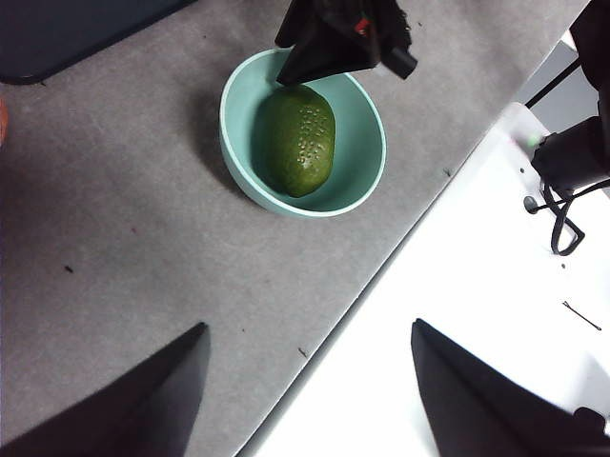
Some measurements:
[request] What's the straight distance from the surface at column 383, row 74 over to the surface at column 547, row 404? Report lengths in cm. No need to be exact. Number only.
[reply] 37
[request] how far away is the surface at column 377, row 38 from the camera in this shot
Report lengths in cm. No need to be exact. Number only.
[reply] 25
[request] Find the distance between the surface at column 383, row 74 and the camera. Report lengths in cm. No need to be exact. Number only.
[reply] 41
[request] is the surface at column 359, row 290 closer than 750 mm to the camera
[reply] yes
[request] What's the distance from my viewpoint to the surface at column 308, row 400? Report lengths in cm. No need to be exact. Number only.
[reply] 30
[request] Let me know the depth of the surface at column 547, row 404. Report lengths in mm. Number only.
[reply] 79
